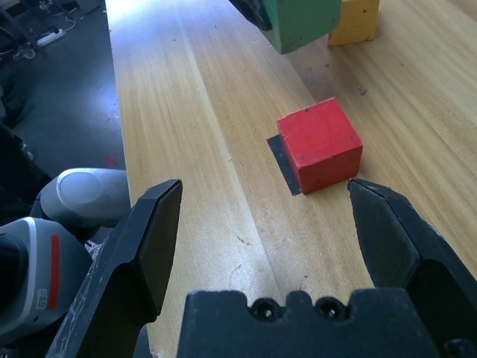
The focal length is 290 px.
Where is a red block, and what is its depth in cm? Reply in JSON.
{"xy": [322, 143], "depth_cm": 17.9}
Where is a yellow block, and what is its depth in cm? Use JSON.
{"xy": [358, 19], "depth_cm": 24.5}
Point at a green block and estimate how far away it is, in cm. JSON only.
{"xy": [300, 22], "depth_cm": 17.5}
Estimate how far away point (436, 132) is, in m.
0.204
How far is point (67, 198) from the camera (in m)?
0.451
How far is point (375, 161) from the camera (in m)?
0.207
